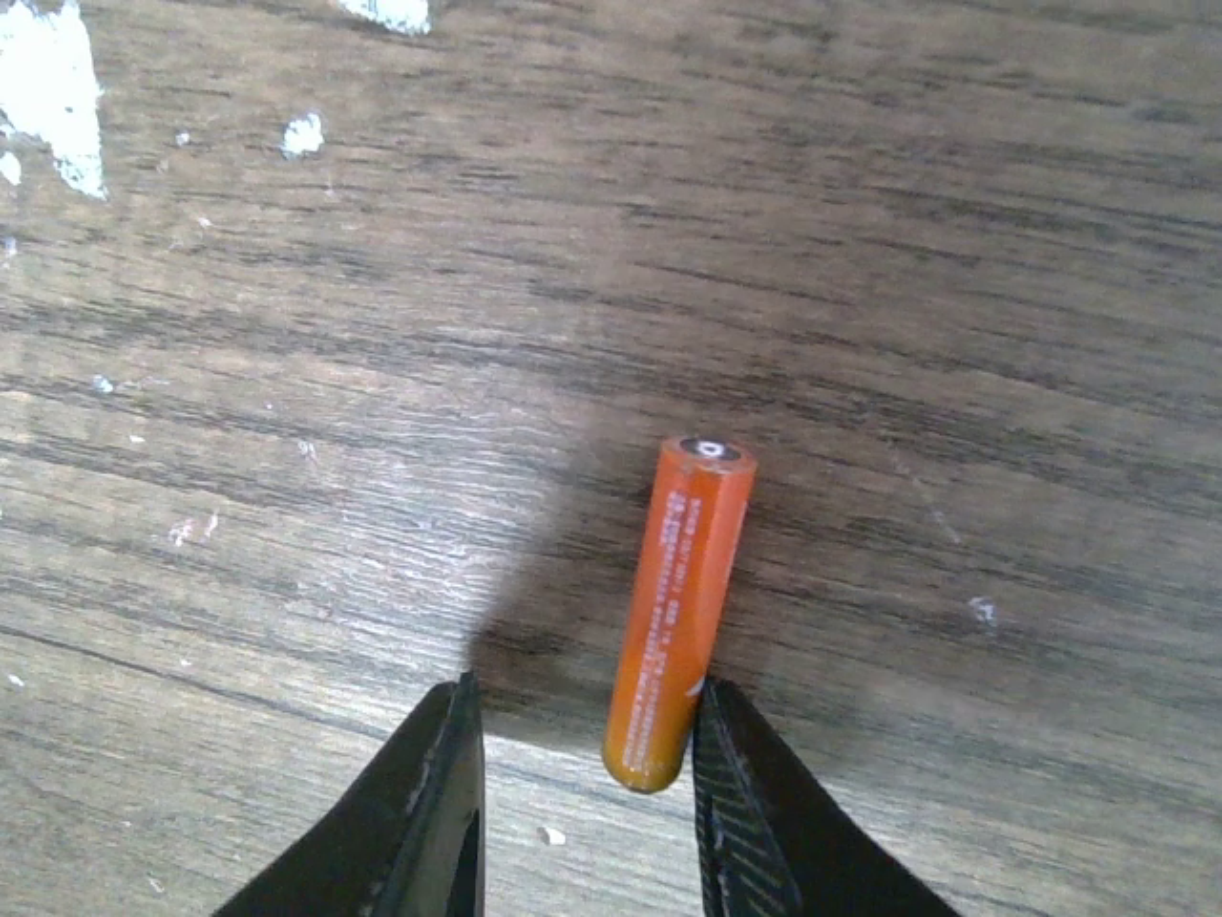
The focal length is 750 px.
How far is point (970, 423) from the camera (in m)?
0.079
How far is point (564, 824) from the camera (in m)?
0.106
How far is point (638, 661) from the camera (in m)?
0.085
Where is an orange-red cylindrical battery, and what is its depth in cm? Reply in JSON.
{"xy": [707, 476], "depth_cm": 7.6}
